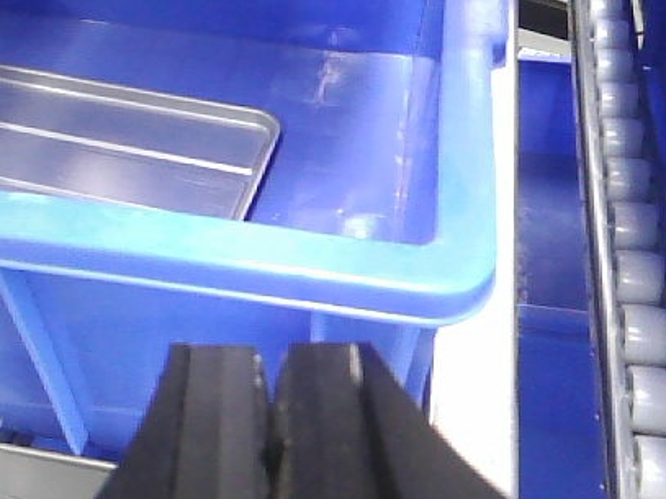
Operator: Find the depth of pixel <475, 8>. Measure in inches.
Robot: 11.8
Operator: how far away is pixel <192, 457> from the camera in this shot
Measure in inches.
Robot: 3.6
Operator: what is distance of pixel <454, 105> to the camera
Measure in inches.
Robot: 10.4
Operator: Distance, pixel <475, 8> to pixel <341, 85> in inches?
Robot: 9.5
